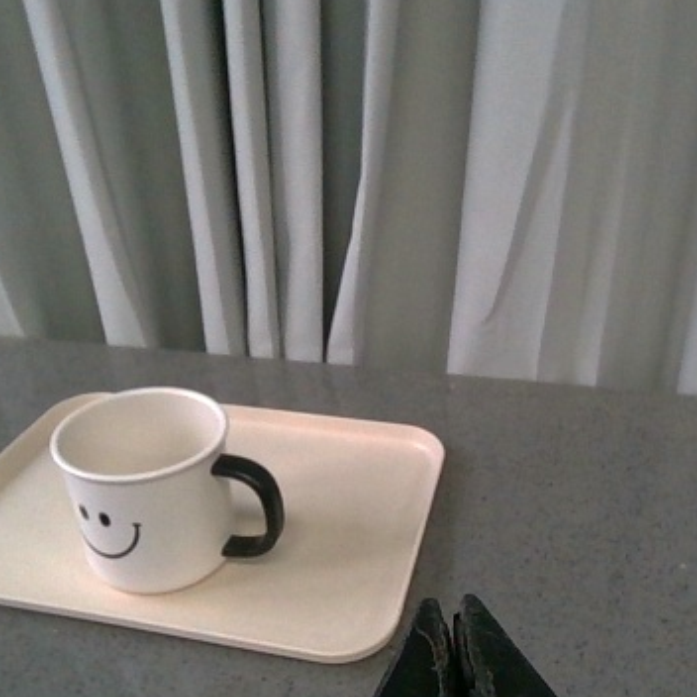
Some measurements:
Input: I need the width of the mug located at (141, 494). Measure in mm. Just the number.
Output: 88
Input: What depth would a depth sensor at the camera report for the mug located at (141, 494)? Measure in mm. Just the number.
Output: 394
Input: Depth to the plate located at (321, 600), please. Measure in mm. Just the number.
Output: 441
